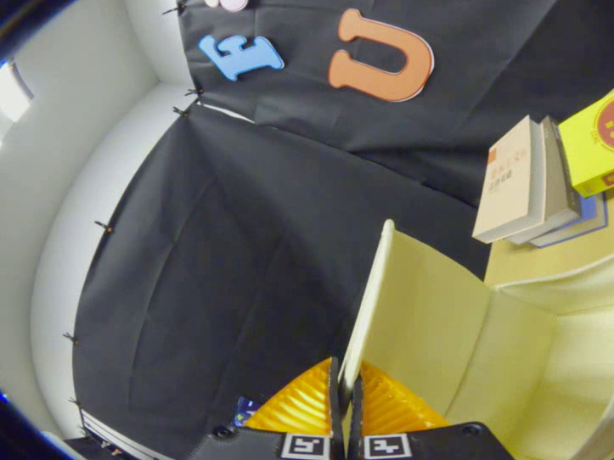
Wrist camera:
**Question:** If you measured from the camera, how much farther would the point at (312, 290) be than the point at (391, 81)? Answer in centimetres.
**Answer:** approximately 30.2 cm

**Question:** From the camera, how far is the point at (351, 139)? Answer in centimetres.
**Answer:** approximately 99.0 cm

**Question:** Depth estimate for the point at (359, 193), please. Answer in centimetres.
**Answer:** approximately 99.3 cm

**Question:** Give me the range from the camera to the point at (239, 166). Answer in centimetres.
**Answer:** approximately 118.8 cm

